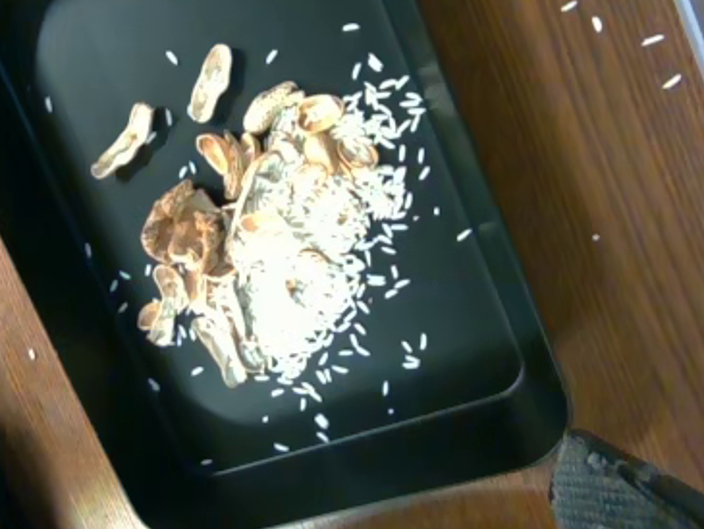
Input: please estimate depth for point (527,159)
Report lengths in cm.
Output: 25.7 centimeters
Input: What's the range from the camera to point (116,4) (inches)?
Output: 9.9 inches
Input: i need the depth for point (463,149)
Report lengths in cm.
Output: 24.4 centimeters
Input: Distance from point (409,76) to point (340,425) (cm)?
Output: 15.6 centimeters
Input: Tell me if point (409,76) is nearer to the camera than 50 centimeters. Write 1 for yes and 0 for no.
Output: 1
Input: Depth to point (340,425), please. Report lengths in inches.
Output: 11.5 inches
